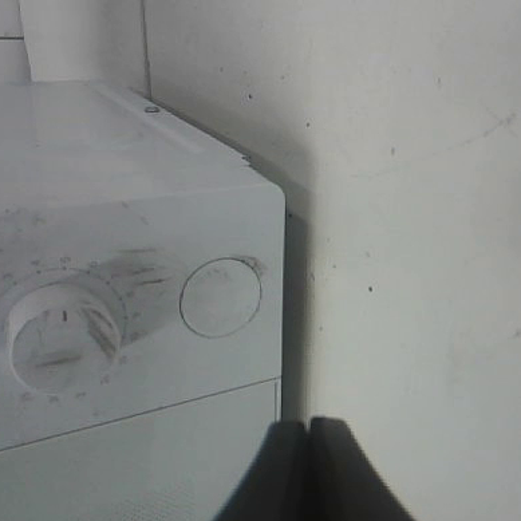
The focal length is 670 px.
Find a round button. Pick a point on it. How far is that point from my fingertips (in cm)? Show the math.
Where the fingertips would meet: pixel (304, 469), depth ≈ 12.0 cm
Round button: pixel (221, 293), depth ≈ 27.2 cm
Forward = object depth − fingertip depth = 27.2 − 12.0 = 15.2 cm
Right of the fingertips ≈ -3.4 cm
Down from the fingertips ≈ -3.2 cm
Straight-line distance = √(forward² + right² + down²) = √(15.2² + (-3.4)² + (-3.2)²) = 15.9 cm
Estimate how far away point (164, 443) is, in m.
0.289
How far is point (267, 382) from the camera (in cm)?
30.1
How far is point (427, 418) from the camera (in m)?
0.231
